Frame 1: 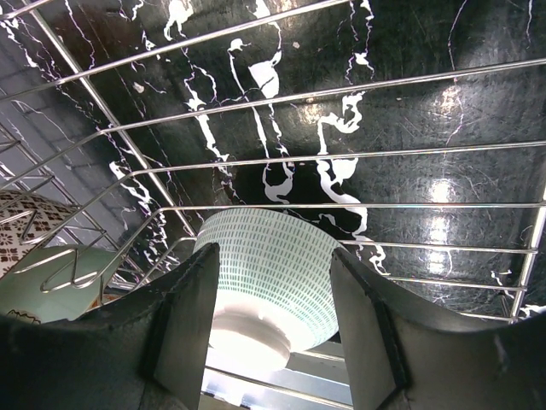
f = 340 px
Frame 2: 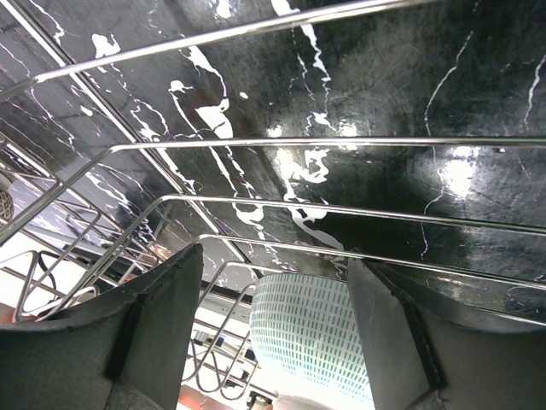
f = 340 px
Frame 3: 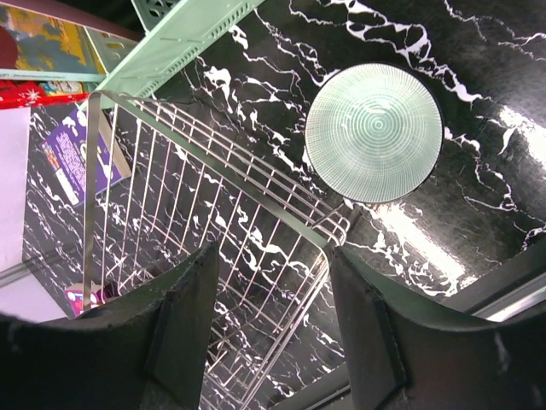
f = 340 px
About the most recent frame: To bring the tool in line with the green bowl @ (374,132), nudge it right.
